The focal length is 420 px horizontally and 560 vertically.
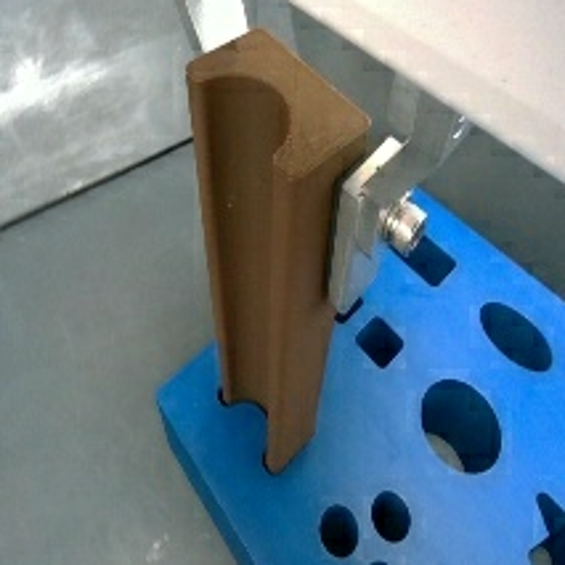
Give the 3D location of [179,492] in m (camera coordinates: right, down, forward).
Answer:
(-0.063, 0.097, 0.248)

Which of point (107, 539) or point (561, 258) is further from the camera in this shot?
point (561, 258)

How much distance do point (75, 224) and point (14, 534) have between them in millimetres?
203

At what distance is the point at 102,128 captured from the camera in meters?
0.391

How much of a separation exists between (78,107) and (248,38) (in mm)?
319

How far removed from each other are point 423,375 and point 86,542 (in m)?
0.208

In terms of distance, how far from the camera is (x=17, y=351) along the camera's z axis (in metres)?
0.295

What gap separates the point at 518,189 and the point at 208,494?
29.1cm

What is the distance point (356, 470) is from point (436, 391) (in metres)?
0.068

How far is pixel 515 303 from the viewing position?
270mm

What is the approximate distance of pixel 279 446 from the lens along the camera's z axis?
18.8 cm

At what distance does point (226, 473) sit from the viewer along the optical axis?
205 millimetres

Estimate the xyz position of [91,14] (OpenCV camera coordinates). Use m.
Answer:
(-0.181, -0.190, 0.391)

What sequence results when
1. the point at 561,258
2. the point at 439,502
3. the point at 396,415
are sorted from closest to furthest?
the point at 439,502 < the point at 396,415 < the point at 561,258

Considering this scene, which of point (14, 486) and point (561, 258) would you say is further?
point (561, 258)

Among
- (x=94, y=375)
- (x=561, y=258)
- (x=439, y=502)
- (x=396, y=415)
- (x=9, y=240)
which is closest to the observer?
(x=439, y=502)

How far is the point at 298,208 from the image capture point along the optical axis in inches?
4.20

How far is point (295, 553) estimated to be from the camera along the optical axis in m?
0.187

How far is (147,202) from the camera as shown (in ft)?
1.258

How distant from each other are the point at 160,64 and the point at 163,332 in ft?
0.732

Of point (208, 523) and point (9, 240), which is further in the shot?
point (9, 240)

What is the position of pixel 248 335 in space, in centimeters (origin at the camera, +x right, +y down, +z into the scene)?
(-1.6, 1.8, 19.0)

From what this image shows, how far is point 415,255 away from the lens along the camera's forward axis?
315 millimetres
